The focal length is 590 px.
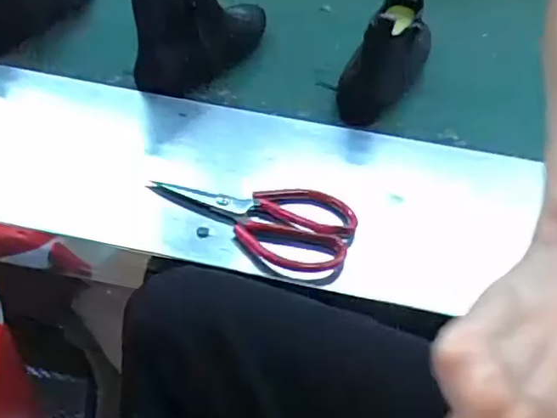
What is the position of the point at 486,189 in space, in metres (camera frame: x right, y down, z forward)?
(0.234, -0.023, 0.674)

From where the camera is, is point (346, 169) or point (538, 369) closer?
point (538, 369)

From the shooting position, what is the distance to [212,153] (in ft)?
2.159

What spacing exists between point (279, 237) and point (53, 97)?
327mm

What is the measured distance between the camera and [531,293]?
7.83 inches

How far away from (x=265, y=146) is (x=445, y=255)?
253 millimetres

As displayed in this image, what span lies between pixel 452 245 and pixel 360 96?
9.78 inches

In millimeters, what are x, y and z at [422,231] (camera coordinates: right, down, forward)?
(169, 27, 700)

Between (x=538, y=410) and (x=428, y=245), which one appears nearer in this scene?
(x=538, y=410)

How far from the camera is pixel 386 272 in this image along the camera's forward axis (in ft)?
2.353

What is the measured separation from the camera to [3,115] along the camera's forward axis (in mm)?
662

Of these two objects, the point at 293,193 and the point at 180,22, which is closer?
the point at 293,193

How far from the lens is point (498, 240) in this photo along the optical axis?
27.48 inches

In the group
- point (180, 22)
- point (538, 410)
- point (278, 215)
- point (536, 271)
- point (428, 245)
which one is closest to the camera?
point (538, 410)

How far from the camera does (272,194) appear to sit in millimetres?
557

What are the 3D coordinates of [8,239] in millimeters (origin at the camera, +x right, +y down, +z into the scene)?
(-249, 28, 532)

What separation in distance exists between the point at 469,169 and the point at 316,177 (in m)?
0.170

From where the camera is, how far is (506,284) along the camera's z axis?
0.205 meters

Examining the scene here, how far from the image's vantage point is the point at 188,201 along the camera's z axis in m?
0.563

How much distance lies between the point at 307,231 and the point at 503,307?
339 millimetres

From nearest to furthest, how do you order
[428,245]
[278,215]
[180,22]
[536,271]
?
[536,271] < [278,215] < [180,22] < [428,245]

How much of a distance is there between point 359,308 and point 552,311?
301 mm

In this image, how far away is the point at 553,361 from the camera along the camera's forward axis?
182 millimetres
